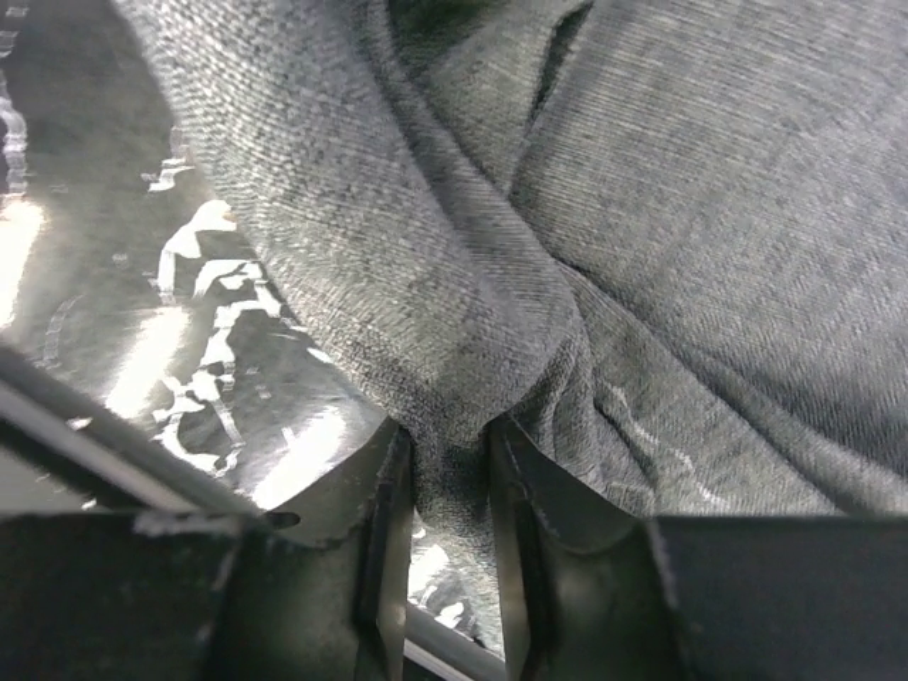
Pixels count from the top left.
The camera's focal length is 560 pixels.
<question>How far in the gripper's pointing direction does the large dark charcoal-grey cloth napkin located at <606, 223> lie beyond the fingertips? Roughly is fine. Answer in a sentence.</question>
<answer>The large dark charcoal-grey cloth napkin located at <606, 223> is 21 mm ahead.</answer>
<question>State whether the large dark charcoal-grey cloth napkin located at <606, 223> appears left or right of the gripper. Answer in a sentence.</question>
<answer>I'm going with right.</answer>
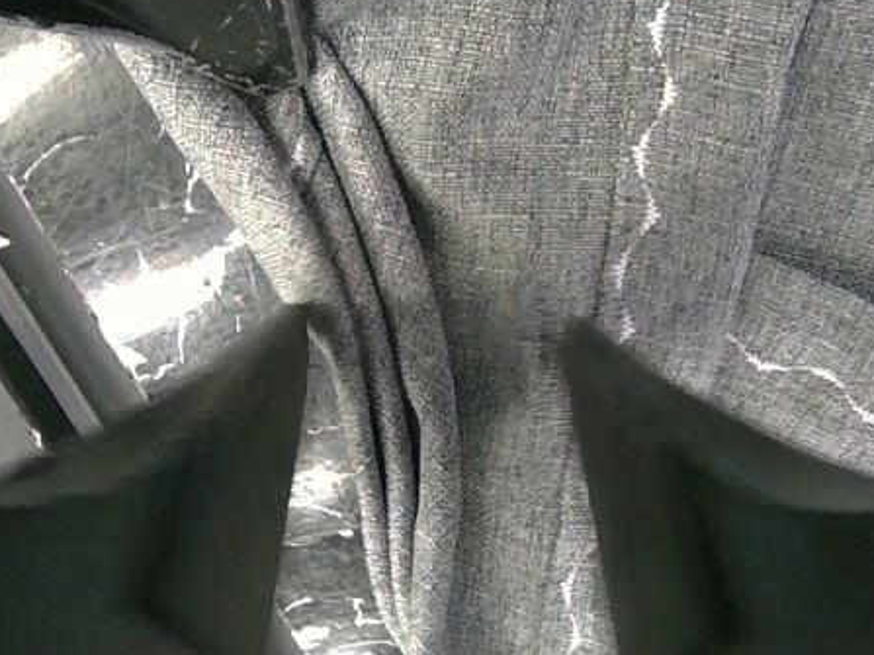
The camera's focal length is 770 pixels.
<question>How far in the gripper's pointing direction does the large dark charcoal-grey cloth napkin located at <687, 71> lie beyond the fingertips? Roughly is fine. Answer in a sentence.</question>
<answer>The large dark charcoal-grey cloth napkin located at <687, 71> is 29 mm ahead.</answer>
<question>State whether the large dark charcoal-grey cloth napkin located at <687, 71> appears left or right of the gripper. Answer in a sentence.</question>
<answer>I'm going with right.</answer>
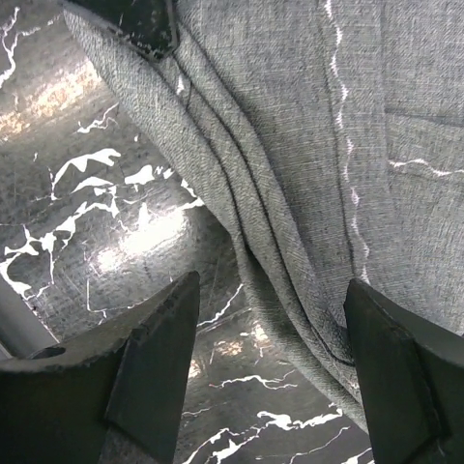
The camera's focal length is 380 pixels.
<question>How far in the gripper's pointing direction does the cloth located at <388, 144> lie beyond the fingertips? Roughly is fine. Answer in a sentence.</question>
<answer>The cloth located at <388, 144> is 70 mm ahead.</answer>
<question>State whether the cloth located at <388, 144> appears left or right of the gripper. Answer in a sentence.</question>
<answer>I'm going with right.</answer>
